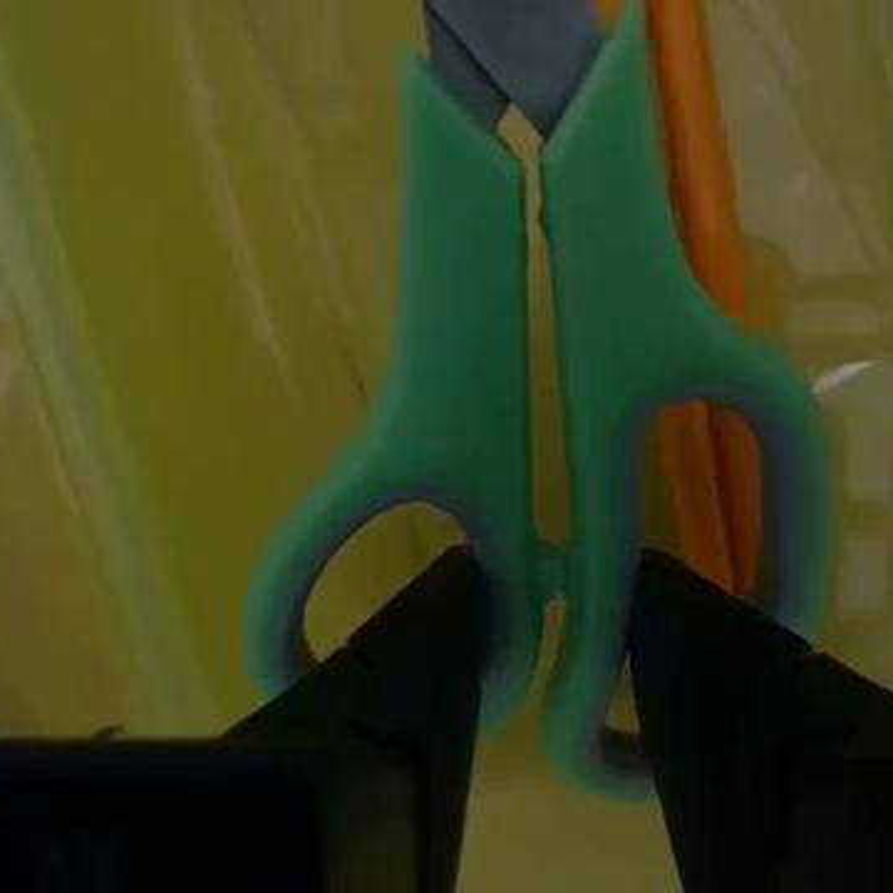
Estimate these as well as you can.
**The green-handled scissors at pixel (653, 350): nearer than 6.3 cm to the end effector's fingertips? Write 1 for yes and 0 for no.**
1

